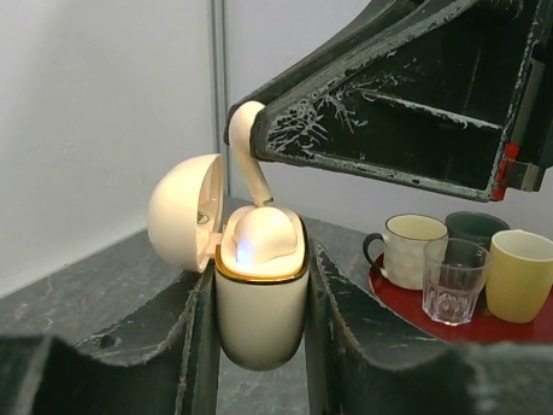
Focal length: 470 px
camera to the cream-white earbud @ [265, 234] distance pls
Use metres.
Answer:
0.110m
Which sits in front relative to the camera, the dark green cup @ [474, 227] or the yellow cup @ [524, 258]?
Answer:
the yellow cup
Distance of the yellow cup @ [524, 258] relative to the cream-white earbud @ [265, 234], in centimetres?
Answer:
55.8cm
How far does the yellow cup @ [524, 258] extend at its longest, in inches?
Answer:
4.7in
